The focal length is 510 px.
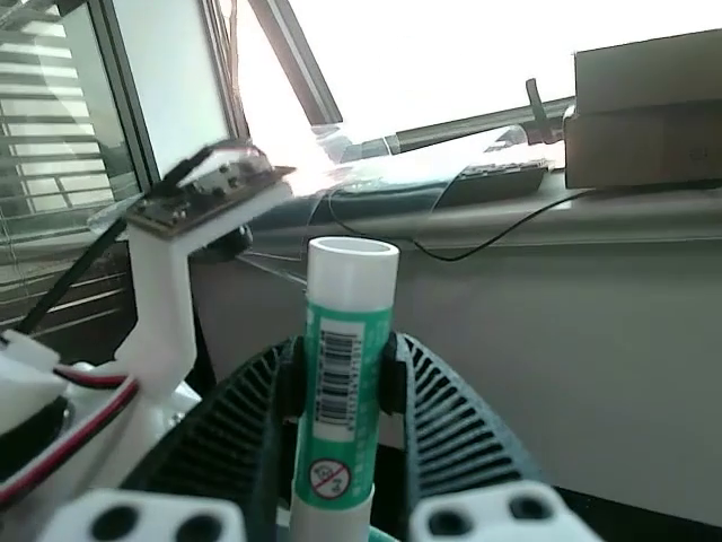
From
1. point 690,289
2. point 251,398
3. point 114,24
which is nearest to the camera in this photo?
point 251,398

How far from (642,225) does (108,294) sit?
0.667 metres

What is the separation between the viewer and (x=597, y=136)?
35.6cm

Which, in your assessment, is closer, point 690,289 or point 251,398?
point 251,398

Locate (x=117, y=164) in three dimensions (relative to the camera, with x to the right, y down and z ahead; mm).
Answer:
(-349, -146, 697)

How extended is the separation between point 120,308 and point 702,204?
70.6 cm

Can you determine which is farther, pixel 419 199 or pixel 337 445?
pixel 419 199

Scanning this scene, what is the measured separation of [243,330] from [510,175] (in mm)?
449

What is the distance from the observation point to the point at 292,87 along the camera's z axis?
0.916 metres

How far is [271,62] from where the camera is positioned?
0.887m

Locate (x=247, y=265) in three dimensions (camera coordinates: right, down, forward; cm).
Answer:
(-16.7, -0.7, 67.4)

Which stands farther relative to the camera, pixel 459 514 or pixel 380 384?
pixel 380 384

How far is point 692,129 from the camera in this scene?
33.2 cm

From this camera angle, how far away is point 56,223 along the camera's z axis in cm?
68.0

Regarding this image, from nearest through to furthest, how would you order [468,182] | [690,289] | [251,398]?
[251,398]
[690,289]
[468,182]

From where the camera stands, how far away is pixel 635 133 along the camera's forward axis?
347 mm

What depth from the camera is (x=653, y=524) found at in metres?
0.419

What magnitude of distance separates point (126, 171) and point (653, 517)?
2.355 feet

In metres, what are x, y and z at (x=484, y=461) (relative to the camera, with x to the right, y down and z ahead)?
(0.019, 0.033, 0.090)

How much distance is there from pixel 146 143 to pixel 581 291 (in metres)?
0.578

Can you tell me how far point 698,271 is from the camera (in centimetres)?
36.5

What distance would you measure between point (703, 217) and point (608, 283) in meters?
0.092

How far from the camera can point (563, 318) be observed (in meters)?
0.436
